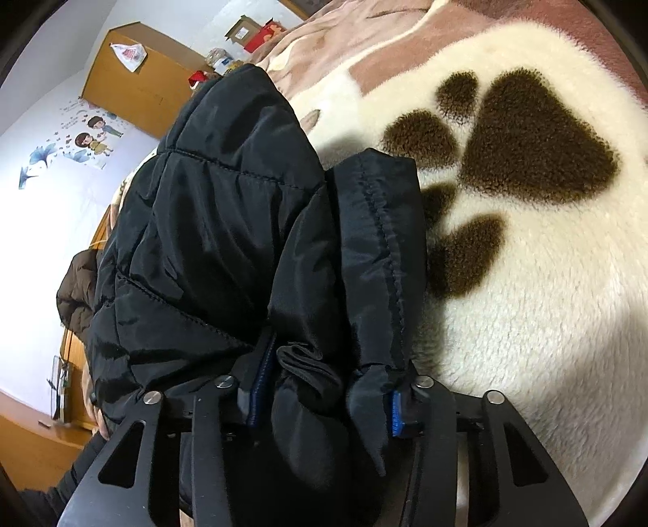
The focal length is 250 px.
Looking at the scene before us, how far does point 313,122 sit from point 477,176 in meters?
0.168

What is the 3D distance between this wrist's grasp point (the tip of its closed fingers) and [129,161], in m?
2.460

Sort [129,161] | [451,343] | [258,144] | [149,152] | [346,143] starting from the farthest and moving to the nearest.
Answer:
[149,152]
[129,161]
[346,143]
[258,144]
[451,343]

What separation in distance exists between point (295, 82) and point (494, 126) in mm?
363

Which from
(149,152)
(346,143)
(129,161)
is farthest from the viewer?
(149,152)

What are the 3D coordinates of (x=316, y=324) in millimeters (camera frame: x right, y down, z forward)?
(-2, 18, 84)

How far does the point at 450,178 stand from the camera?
8.8cm

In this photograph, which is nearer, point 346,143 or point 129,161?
point 346,143

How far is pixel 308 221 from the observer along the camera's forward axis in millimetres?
90

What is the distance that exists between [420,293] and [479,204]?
4.1 cm

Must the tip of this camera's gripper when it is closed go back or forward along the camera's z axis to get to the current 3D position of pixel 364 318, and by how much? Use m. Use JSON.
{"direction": "back", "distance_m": 0.047}

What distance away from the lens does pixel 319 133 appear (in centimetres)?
17.7

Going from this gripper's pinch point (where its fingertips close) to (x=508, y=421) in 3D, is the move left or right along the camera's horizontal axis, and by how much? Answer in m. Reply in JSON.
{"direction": "right", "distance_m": 0.053}

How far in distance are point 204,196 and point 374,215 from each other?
0.072 metres

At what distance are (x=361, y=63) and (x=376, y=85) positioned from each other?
0.079 metres

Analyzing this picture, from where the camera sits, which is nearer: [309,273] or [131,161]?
[309,273]

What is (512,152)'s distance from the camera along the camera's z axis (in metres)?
0.064

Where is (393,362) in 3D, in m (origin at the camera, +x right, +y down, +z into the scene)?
(0.024, 0.030, 0.078)

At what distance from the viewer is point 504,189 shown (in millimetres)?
68

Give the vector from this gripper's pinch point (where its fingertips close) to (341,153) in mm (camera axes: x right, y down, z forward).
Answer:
(11, -111, 16)

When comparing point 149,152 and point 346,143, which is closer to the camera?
point 346,143

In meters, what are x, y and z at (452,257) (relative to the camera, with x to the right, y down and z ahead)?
(0.047, -0.005, 0.081)

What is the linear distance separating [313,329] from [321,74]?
33.1 centimetres

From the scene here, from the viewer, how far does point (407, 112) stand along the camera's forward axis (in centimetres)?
11.2

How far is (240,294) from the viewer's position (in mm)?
102

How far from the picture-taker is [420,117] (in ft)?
0.342

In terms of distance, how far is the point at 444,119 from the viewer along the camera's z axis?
9.2cm
